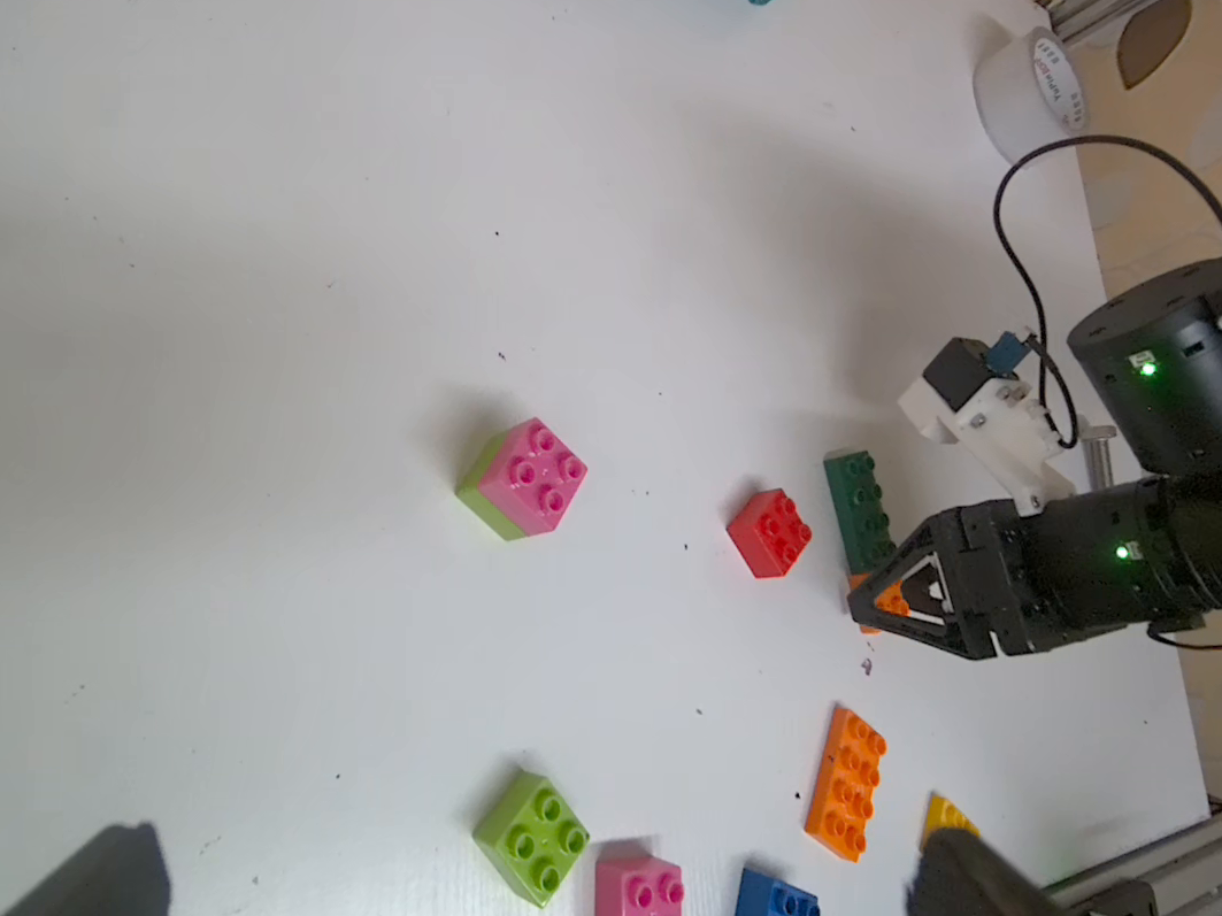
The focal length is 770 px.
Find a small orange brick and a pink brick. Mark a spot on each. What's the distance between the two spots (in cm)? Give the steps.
Small orange brick: pixel (836, 823), depth ≈ 38.2 cm
Pink brick: pixel (637, 885), depth ≈ 31.1 cm
Offset in the image plane ≈ 11.0 cm
Depth offset = 38.2 − 31.1 = 7.1 cm
Total distance = √(offset in the image plane² + depth offset²) = √(11.0² + 7.1²) = 13.1 cm
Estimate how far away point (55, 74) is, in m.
0.274
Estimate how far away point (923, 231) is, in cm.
55.7
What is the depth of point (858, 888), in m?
0.398
